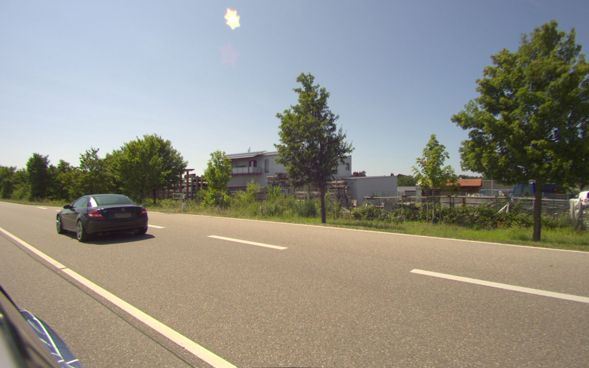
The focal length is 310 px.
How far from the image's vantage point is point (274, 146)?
714 inches

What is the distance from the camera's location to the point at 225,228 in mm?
11133

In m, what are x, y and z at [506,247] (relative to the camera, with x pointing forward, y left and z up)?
(7.06, -4.98, -1.45)

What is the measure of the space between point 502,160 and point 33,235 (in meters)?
16.1

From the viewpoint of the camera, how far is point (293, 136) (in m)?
19.0

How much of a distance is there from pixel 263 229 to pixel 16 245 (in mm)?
6900

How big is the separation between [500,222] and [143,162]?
27.9m

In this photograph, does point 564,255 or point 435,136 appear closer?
point 564,255

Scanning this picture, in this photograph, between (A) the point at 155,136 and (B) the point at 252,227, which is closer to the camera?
(B) the point at 252,227

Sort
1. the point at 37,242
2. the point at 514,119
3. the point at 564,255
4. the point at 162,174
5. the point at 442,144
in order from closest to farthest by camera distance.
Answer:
1. the point at 564,255
2. the point at 37,242
3. the point at 514,119
4. the point at 442,144
5. the point at 162,174

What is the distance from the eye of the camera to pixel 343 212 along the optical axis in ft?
80.1

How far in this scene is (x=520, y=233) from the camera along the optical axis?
14.2m

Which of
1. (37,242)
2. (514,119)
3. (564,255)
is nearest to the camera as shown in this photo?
(564,255)

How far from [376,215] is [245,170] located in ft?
125

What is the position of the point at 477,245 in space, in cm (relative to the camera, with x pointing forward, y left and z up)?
(742, -454, -146)

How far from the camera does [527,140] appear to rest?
10.3 meters

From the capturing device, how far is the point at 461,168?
13.6 meters

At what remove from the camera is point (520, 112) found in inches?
398

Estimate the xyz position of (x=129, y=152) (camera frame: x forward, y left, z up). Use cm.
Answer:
(2858, 1500, 276)

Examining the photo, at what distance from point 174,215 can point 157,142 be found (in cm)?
2934

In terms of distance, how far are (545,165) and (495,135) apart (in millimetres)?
2413

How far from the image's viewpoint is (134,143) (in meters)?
33.1

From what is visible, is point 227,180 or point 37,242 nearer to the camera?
point 37,242
